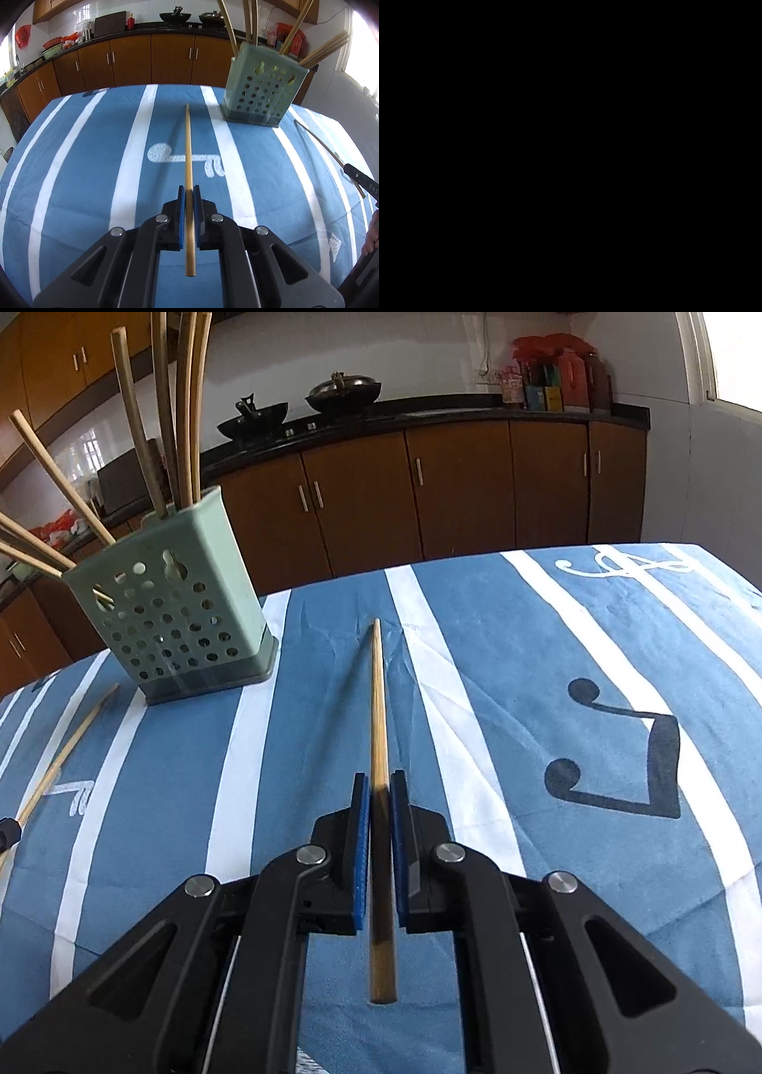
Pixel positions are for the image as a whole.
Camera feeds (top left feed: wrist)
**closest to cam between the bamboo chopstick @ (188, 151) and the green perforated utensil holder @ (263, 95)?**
the bamboo chopstick

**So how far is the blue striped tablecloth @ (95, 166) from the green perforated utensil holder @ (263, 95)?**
28.2 cm

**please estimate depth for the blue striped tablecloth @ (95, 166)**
16.6 cm

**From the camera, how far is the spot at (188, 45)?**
101.0 cm

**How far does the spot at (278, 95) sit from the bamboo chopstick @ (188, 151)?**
19.5 cm

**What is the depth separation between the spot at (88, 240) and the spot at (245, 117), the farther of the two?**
14.4 cm

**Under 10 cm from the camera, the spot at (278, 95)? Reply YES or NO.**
NO

